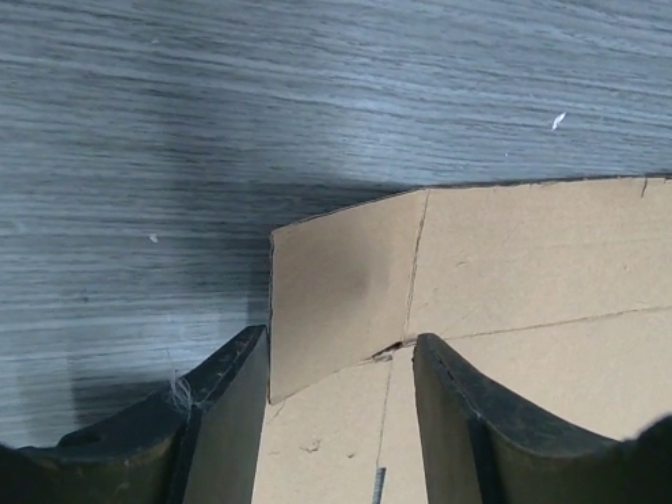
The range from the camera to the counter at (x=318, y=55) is 0.14 metres.
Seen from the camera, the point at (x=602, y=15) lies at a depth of 0.16 metres.
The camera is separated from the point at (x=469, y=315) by 0.19 metres.
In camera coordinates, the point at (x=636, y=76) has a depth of 0.18 metres.
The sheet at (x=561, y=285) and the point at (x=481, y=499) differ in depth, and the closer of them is the point at (x=481, y=499).
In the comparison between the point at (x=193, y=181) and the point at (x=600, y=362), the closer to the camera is the point at (x=193, y=181).
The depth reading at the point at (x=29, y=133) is 0.12 metres.
